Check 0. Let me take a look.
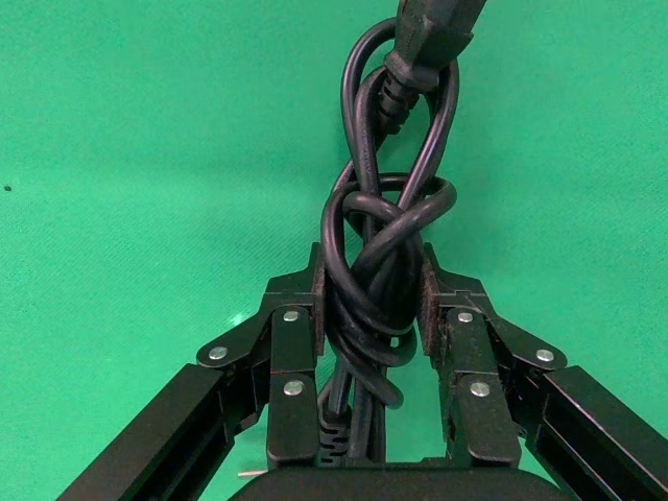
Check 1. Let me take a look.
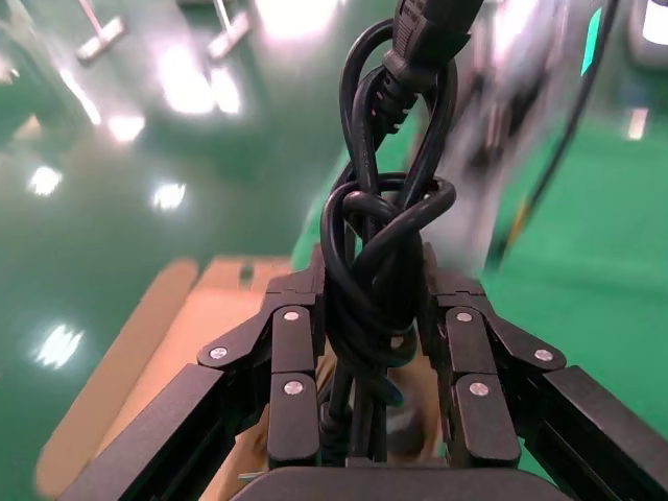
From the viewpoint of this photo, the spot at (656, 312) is 505 mm away.
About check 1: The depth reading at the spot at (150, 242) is 700 mm.
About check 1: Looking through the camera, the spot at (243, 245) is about 667 mm away.
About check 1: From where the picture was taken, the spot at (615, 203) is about 616 mm away.
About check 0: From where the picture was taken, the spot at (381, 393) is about 151 mm away.
